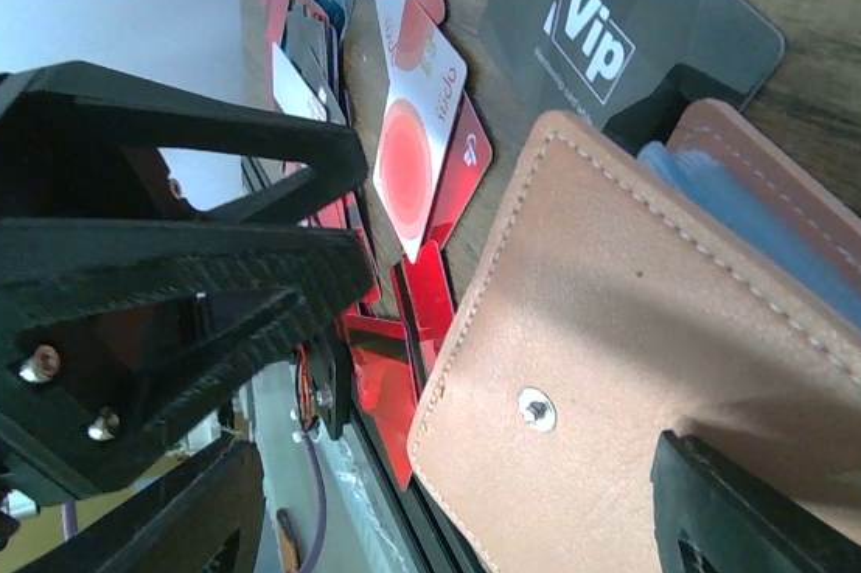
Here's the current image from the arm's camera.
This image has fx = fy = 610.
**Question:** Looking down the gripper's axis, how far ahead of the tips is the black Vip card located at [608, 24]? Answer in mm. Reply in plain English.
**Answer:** Roughly 66mm ahead of the tips.

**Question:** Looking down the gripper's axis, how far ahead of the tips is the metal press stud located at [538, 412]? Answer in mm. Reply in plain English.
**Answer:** Roughly 22mm ahead of the tips.

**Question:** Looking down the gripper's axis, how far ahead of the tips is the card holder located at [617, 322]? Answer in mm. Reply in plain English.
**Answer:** Roughly 12mm ahead of the tips.

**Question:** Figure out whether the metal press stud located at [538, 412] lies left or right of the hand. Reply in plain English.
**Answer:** Confirmed: right.

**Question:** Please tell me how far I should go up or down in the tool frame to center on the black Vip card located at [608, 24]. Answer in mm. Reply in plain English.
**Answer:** You'd move 61mm up.

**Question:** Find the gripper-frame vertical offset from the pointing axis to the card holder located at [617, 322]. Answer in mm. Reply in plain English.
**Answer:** About 20mm up.

